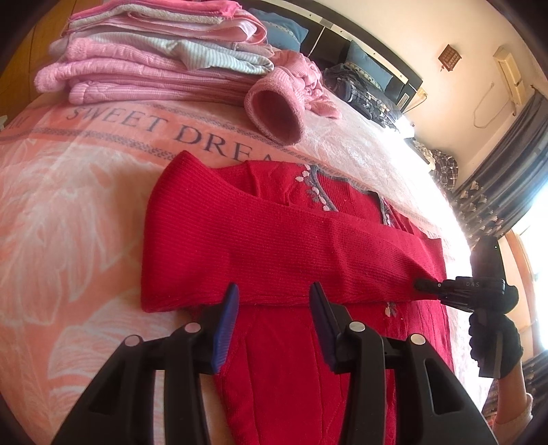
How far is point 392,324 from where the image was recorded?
0.688 feet

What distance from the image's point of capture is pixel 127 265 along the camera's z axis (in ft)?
0.443

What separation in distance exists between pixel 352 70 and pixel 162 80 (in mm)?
1295

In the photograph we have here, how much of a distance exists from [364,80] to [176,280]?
4.974 feet

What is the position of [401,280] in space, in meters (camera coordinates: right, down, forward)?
(0.176, 0.065, 0.247)

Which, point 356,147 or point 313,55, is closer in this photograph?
point 356,147

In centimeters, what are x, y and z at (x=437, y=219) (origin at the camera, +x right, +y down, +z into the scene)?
(56.7, -4.7, 56.6)

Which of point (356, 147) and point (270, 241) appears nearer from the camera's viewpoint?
point (270, 241)

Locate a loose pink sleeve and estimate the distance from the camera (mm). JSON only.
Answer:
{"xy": [277, 113], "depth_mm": 302}

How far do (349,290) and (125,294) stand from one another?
0.681 ft

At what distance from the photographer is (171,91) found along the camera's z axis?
26.4 centimetres

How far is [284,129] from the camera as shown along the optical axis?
0.315 meters

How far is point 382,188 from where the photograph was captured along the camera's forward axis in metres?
0.439

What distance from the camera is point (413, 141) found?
1.478 meters

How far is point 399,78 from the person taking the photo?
3.760 feet

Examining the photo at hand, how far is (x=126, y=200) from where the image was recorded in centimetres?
16.0

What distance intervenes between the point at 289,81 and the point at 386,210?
0.316m

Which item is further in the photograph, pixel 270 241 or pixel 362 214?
pixel 362 214

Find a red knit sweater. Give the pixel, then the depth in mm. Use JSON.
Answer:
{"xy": [274, 246], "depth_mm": 198}
